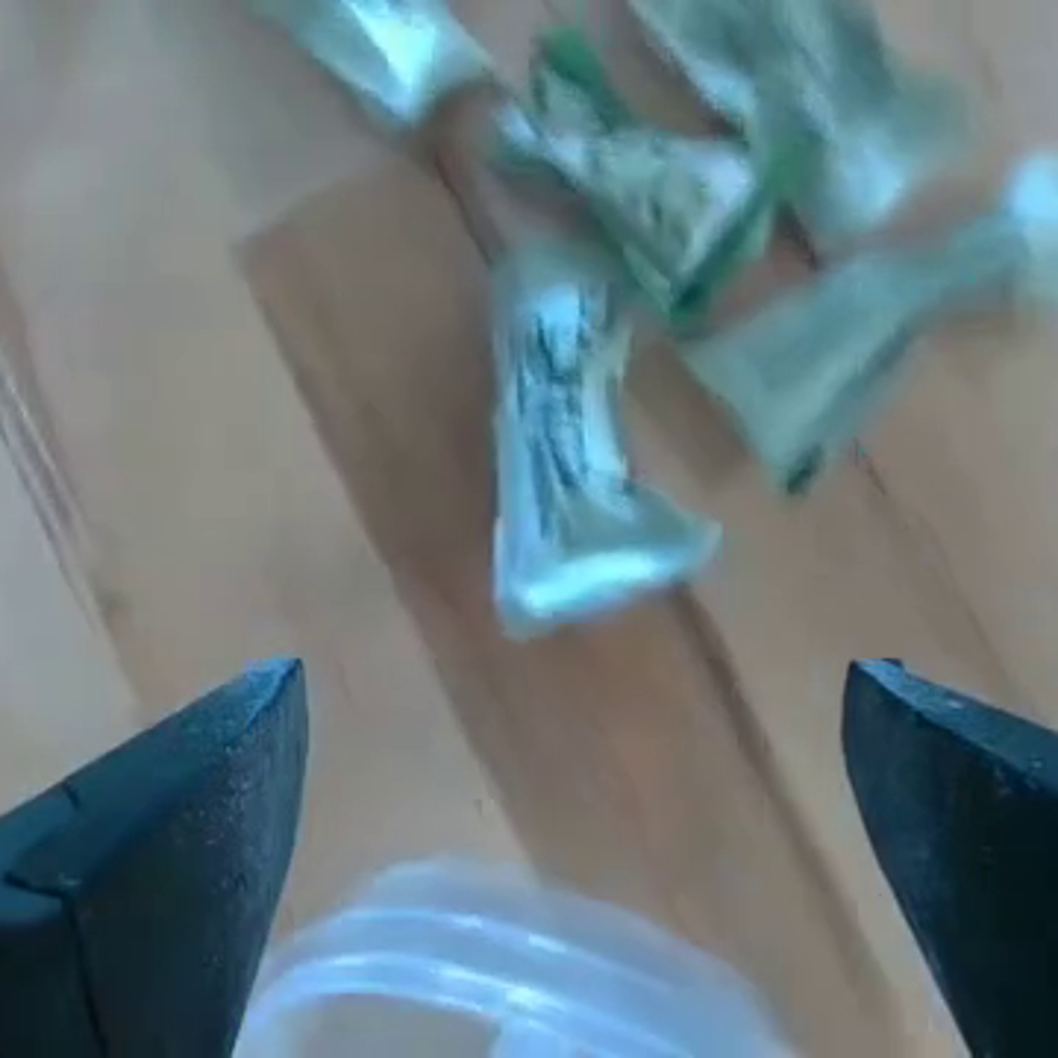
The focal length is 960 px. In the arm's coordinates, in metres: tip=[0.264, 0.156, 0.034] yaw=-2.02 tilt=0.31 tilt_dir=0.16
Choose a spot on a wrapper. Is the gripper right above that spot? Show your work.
Wrapper: pixel (595, 542)
Going straight down, the gripper lands at: (616, 619)
Gap right in the picture ≈ -0.002 m
Gap up in the picture ≈ 0.013 m
Picture right, in the arm's axes = (cos(yaw), sin(yaw)) = (cos(-2.02), sin(-2.02)) = (-0.434, -0.901)
Picture up, in the arm's axes = (-sin(yaw), cos(yaw)) = (0.901, -0.434)
Move = gap right × picture right + gap up × picture up = -0.002 × (-0.434, -0.901) + 0.013 × (0.901, -0.434) = (0.013, -0.004) m
Goal = tip + move = (0.264, 0.156) + (0.013, -0.004) = (0.277, 0.152) m
Distance to move = √(0.013² + (-0.004)²) = 0.014 m
Lined up (within 0.02 m)? 0.014 < 0.02, so yes
